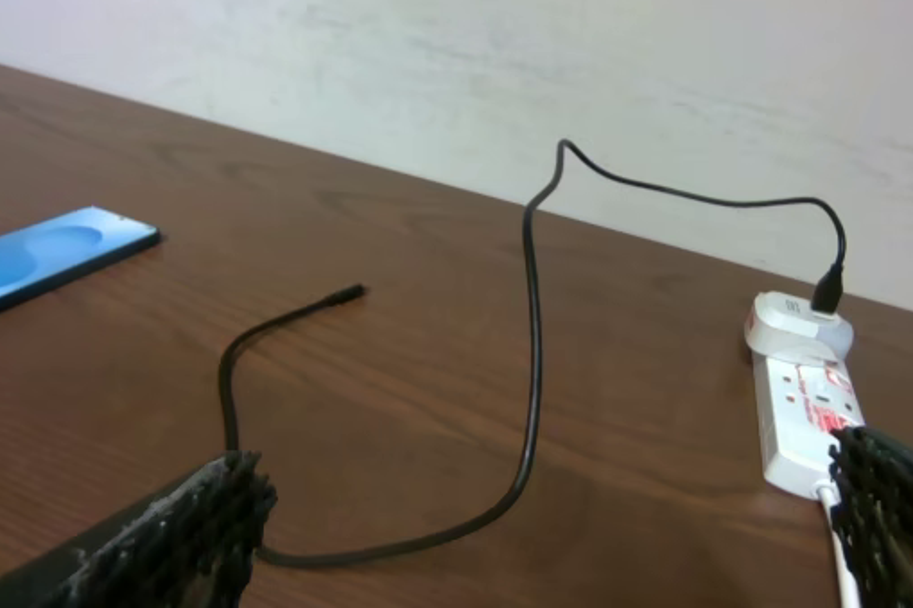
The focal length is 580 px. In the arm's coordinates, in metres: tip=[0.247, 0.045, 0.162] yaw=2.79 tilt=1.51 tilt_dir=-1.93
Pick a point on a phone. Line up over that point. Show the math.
Phone: at (27, 260)
Spot straight below the gripper: below the image
Gap right in the image ≈ -0.320 m
Gap up in the image ≈ 0.279 m
Image right, in the arm's axes = (cos(yaw), sin(yaw)) = (cos(2.79), sin(2.79)) = (-0.939, 0.344)
Image up, in the arm's axes = (-sin(yaw), cos(yaw)) = (-0.344, -0.939)
Move = gap right * image right + gap up * image up = -0.320 * (-0.939, 0.344) + 0.279 * (-0.344, -0.939) = (0.205, -0.372) m
New position = tip + move = (0.247, 0.045) + (0.205, -0.372) = (0.452, -0.327) m
Distance to move = sqrt(0.205^2 + (-0.372)^2) = 0.425 m
Already lined up (within 0.02 m)? 0.425 >= 0.02, so no
